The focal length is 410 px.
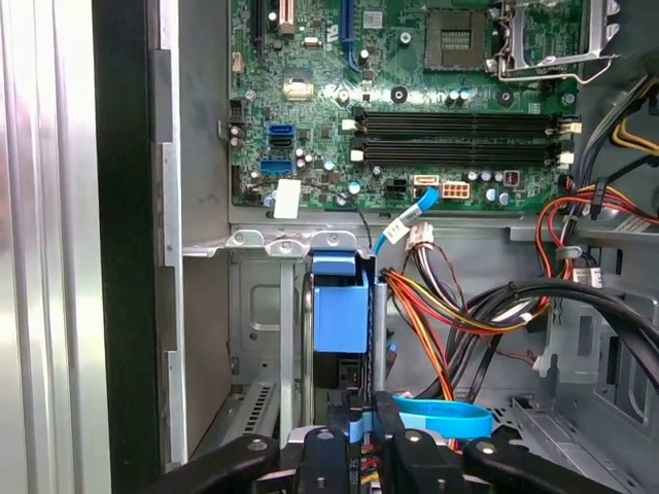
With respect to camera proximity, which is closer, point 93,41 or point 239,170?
point 93,41

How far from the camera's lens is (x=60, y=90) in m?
0.31

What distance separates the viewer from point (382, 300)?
0.560 feet

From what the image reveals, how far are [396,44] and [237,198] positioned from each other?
15.7 cm

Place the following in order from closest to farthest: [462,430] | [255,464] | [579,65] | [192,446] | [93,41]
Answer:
[255,464], [93,41], [462,430], [192,446], [579,65]

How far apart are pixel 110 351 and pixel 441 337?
22.4 centimetres

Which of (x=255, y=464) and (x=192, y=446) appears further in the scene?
(x=192, y=446)

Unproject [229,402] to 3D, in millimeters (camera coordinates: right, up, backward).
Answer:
(-73, -110, -296)

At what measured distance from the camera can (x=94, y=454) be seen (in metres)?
0.33

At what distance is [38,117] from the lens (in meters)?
0.31

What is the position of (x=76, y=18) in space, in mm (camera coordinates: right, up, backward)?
(-192, 178, -305)

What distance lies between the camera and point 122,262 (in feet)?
0.47

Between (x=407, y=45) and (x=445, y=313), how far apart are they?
188 mm

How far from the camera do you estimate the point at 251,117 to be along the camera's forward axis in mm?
291

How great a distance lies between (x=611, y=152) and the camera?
299 millimetres

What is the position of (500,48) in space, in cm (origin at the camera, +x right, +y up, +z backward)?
(12.0, 14.3, -28.3)

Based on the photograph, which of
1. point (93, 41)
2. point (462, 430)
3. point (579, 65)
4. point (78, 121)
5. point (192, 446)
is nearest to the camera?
point (93, 41)

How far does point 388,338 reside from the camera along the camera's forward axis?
31.5 cm

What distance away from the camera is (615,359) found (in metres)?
0.31

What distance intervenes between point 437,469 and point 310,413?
8.5 centimetres

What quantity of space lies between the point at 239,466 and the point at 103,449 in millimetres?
312

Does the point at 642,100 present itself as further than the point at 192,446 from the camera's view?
Yes

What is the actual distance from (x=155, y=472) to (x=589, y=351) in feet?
0.84
